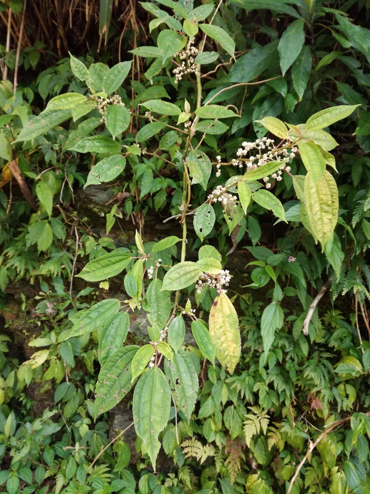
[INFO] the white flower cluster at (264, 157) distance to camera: 0.46 meters
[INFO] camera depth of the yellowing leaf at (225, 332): 0.44 meters
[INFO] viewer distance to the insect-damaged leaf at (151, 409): 0.43 meters
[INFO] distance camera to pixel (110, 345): 0.49 meters
